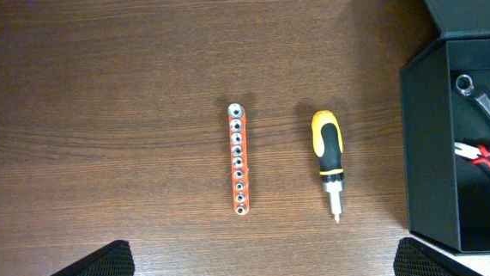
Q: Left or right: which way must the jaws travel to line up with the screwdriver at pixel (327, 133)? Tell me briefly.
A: Easy: right.
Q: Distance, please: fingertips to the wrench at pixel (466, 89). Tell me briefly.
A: 317 millimeters, roughly.
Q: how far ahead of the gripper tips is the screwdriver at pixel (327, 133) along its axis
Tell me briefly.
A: Approx. 194 millimeters.
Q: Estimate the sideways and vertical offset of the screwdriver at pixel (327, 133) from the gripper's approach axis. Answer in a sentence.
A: You'd move 63 millimeters to the right and 32 millimeters down.
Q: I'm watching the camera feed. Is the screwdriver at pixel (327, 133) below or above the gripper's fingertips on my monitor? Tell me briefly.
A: The screwdriver at pixel (327, 133) appears above the gripper's fingertips in the image.
